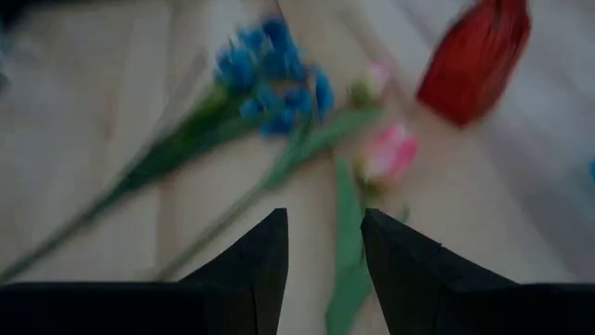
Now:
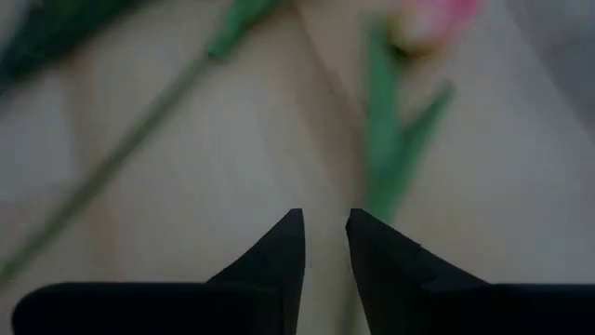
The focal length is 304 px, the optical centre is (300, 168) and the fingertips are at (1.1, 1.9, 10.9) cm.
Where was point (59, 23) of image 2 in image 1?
[170, 155]
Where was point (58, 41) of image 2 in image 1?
[166, 167]
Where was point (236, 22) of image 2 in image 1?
[286, 164]
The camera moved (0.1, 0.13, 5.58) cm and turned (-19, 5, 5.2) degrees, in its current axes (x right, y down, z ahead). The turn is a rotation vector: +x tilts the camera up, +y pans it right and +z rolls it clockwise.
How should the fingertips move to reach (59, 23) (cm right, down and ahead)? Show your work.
Same point in image 1: (170, 155)
Lens distortion: small
Without the rotation = (170, 155) rotated by (19, -5, -5.2) degrees = (121, 61)
Shift in x = 121 - 59 = 62 px
Pixels from centre = 121 - 300 = -179 px
Depth = (focal length * move right - pixels from centre * move ahead) / shift = (304 * 0.1 - (-179) * 5.58) / 62 = (30.4 - (-998.82)) / 62 = 1029.22 / 62 = 16.6 cm
Right of the camera: about -13.3 cm
Down from the camera: about -8.0 cm
From the fingertips = (right, down, depth) - fingertips = (-13.3, -8.0, 16.6) - (1.1, 1.9, 10.9) = (-14.4, -9.9, 5.7) cm
Between the fingers? no
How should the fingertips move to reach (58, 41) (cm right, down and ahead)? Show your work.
Same point in image 1: (166, 167)
Lens distortion: small
Without the rotation = (166, 167) rotated by (19, -5, -5.2) degrees = (120, 75)
Shift in x = 120 - 58 = 62 px
Pixels from centre = 120 - 300 = -180 px
Depth = (focal length * move right - pixels from centre * move ahead) / shift = (304 * 0.1 - (-180) * 5.58) / 62 = (30.4 - (-1004.4)) / 62 = 1034.8 / 62 = 16.7 cm
Right of the camera: about -13.5 cm
Down from the camera: about -7.0 cm
From the fingertips = (right, down, depth) - fingertips = (-13.5, -7.0, 16.7) - (1.1, 1.9, 10.9) = (-14.6, -8.9, 5.8) cm
Between the fingers? no
